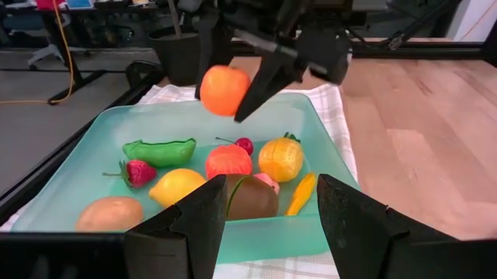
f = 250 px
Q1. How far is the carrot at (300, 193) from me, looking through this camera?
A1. 25.7 centimeters

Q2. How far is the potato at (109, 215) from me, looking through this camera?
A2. 21.4 centimeters

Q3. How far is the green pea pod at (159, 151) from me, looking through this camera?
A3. 30.0 centimeters

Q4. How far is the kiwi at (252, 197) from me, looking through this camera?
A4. 21.8 centimeters

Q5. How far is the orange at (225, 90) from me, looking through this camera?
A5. 24.2 centimeters

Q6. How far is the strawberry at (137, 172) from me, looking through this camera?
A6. 27.7 centimeters

